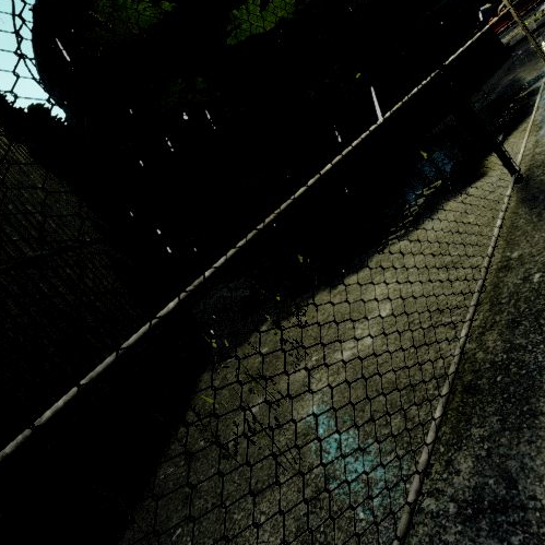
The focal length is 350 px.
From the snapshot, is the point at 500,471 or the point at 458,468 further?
the point at 458,468

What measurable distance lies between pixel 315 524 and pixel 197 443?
225cm

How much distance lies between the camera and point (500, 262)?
2.86m

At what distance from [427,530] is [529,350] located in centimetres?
110

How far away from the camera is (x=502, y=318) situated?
7.72 feet

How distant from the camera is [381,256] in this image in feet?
15.8

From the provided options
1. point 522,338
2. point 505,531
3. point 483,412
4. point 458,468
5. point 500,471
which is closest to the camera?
point 505,531

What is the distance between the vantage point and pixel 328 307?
15.2 feet

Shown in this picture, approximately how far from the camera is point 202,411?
470 cm

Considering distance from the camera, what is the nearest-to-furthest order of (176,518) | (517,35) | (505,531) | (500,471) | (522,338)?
(505,531) < (500,471) < (522,338) < (176,518) < (517,35)

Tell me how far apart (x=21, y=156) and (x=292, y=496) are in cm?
655

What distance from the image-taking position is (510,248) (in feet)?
9.57

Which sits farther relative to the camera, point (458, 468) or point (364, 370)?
point (364, 370)

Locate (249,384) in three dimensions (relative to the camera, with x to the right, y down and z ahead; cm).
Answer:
(-28, 134, 434)

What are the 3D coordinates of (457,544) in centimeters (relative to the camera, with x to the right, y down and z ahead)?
(75, 111, 153)

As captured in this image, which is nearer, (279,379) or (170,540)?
(170,540)

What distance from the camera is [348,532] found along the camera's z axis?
191 centimetres

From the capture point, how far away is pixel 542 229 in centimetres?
283

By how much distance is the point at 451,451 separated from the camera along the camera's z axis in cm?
187

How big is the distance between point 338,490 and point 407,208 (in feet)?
15.6

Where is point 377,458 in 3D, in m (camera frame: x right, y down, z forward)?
(0.62, 1.08, 2.16)

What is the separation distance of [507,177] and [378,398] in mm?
3232

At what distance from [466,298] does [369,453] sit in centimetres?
141
